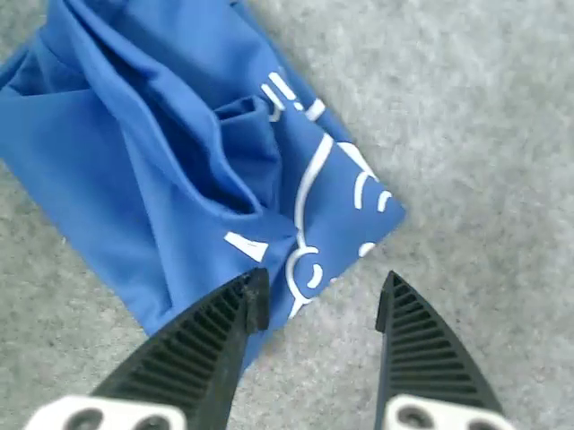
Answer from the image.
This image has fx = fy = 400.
the blue shirt near <171, 152> depth from viewpoint (centimetres)	15.6
depth of the surface at <272, 64> (centimetres)	16.5
lens-to-surface at <506, 235> distance (centimetres)	21.3
the surface at <186, 234> z distance from camera (centimetres)	18.0
farther-by the surface at <73, 367> vs the surface at <186, 170> (centimetres)	4.2
